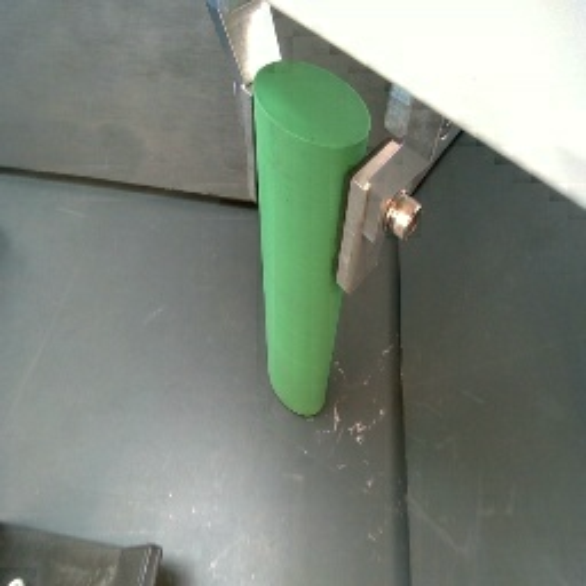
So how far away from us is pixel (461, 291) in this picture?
It's about 8.6 in away.
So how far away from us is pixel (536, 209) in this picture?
It's about 8.0 in away.
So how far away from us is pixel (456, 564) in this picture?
It's about 6.4 in away.
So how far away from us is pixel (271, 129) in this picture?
It's about 4.7 in away.
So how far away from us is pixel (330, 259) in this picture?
It's about 5.9 in away.
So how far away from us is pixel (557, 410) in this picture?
It's about 6.2 in away.
